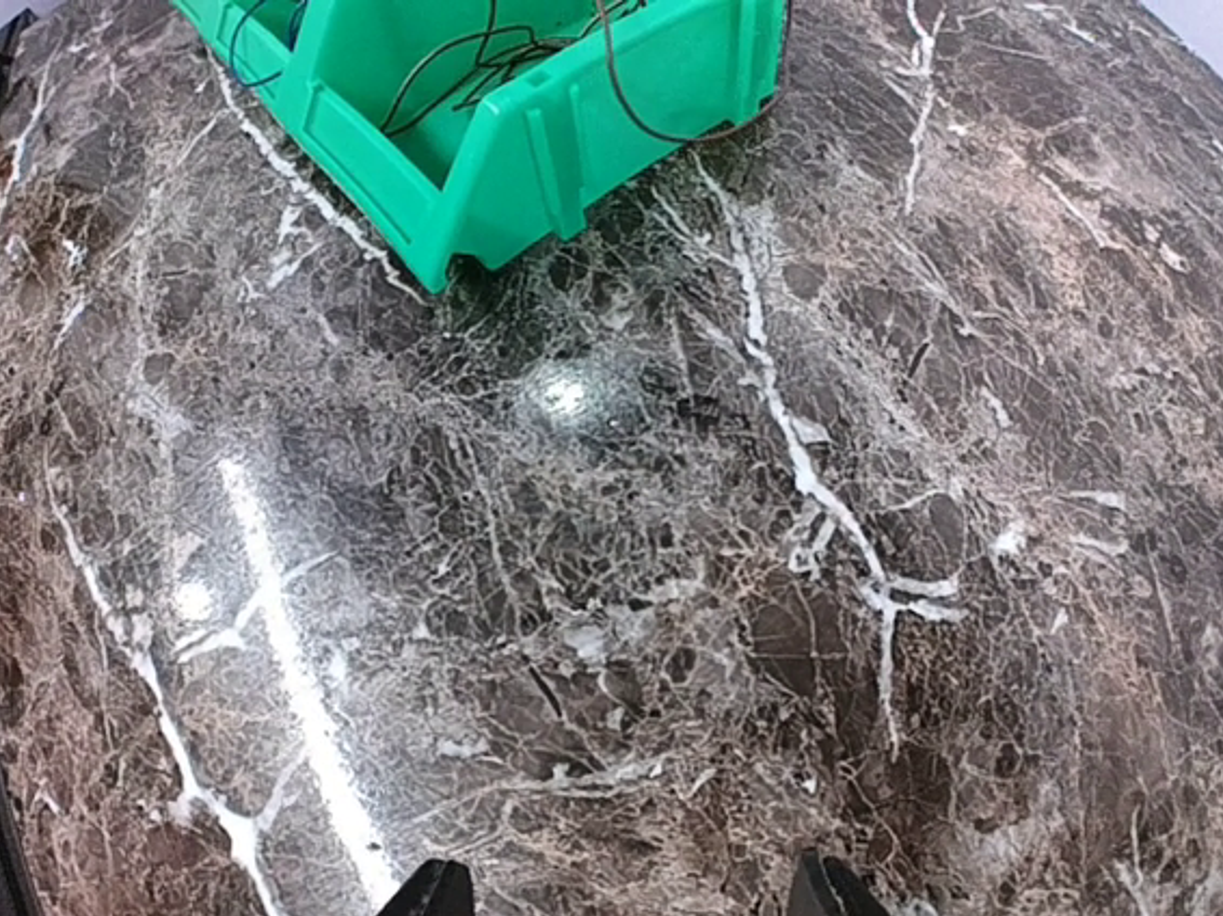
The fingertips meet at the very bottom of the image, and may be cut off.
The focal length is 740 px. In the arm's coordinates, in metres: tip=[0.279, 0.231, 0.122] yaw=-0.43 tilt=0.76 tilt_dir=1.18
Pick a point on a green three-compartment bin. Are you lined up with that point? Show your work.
Green three-compartment bin: at (506, 152)
Where the gripper would land if it went straight down: (647, 822)
Gap right in the picture ≈ -0.039 m
Gap up in the picture ≈ 0.186 m
Picture right, in the arm's axes = (cos(yaw), sin(yaw)) = (cos(-0.43), sin(-0.43)) = (0.909, -0.417)
Picture up, in the arm's axes = (-sin(yaw), cos(yaw)) = (0.417, 0.909)
Move = gap right × picture right + gap up × picture up = -0.039 × (0.909, -0.417) + 0.186 × (0.417, 0.909) = (0.042, 0.185) m
New position = tip + move = (0.279, 0.231) + (0.042, 0.185) = (0.321, 0.416) m
Length of the move = √(0.042² + 0.185²) = 0.190 m
Lined up (within 0.02 m)? 0.190 ≥ 0.02, so no
